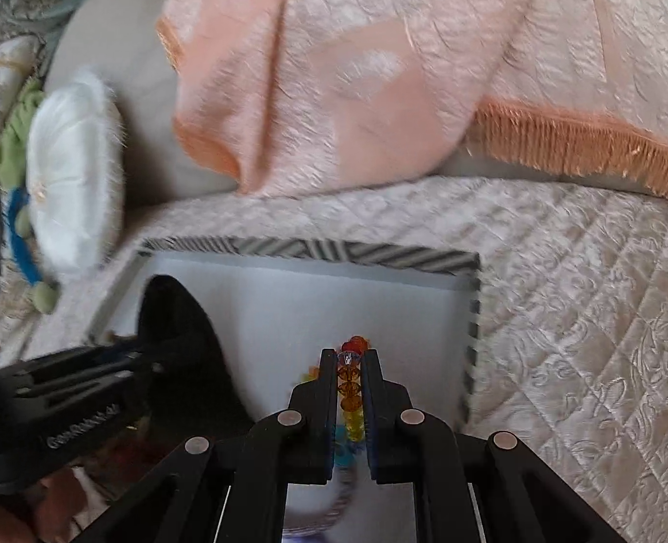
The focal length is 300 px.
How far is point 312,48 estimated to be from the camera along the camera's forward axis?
20.7 cm

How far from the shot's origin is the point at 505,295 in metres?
0.166

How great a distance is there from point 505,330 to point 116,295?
0.349 m

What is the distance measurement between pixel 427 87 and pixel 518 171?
10.7cm

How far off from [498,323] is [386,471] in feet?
0.426

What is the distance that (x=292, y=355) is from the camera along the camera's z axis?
18.2 cm

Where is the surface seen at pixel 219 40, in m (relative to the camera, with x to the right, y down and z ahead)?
(-0.108, -0.217, 0.203)

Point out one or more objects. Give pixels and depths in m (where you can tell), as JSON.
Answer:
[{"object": "quilted cream bedspread", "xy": [582, 303], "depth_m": 0.140}, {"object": "rainbow bead bracelet", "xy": [350, 390]}, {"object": "white round cushion", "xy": [73, 180]}]

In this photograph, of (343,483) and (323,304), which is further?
(323,304)

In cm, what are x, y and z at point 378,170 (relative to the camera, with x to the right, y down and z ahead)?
(4.0, -9.1, 25.5)

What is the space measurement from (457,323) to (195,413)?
157 millimetres

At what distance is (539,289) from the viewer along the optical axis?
0.522ft

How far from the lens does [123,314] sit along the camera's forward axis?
26.4 cm

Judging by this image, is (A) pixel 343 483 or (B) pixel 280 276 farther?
(B) pixel 280 276

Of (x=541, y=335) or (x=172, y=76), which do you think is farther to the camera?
(x=172, y=76)

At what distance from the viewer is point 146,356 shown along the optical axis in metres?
0.127

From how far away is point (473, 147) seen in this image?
0.211m

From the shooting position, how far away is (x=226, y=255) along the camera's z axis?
0.807 ft
